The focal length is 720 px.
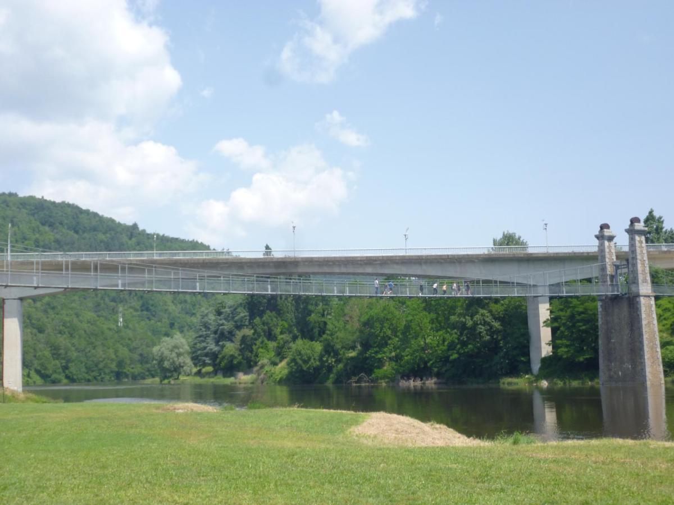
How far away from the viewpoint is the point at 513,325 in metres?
71.6

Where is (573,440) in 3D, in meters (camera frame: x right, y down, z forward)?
(7.92, 6.32, 24.28)

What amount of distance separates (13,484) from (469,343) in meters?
63.0

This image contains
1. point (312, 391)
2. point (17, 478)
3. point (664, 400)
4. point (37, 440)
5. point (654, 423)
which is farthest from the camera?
point (312, 391)

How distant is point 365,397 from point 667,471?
140ft

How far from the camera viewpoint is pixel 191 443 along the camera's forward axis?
19.1 meters

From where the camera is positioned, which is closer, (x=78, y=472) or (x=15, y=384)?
(x=78, y=472)

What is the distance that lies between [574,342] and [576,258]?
23.9 ft

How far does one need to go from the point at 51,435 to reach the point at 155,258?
132 feet

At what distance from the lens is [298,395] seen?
6091 centimetres

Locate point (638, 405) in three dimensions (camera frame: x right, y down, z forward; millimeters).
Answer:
(16227, 8272, 38969)

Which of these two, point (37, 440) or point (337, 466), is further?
point (37, 440)

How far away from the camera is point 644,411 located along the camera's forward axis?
3606cm

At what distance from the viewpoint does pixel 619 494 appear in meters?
12.8

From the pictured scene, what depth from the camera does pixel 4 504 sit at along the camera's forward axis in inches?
496

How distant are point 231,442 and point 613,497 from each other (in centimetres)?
1027

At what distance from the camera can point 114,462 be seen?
16.1m

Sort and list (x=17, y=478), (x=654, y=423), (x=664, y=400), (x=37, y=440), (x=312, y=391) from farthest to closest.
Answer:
1. (x=312, y=391)
2. (x=664, y=400)
3. (x=654, y=423)
4. (x=37, y=440)
5. (x=17, y=478)

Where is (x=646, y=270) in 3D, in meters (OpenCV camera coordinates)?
(23.85, 1.41, 55.72)

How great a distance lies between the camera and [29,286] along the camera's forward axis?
132 ft

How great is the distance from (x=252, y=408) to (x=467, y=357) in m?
43.2

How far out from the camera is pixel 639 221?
2215 inches

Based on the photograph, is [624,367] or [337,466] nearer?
[337,466]
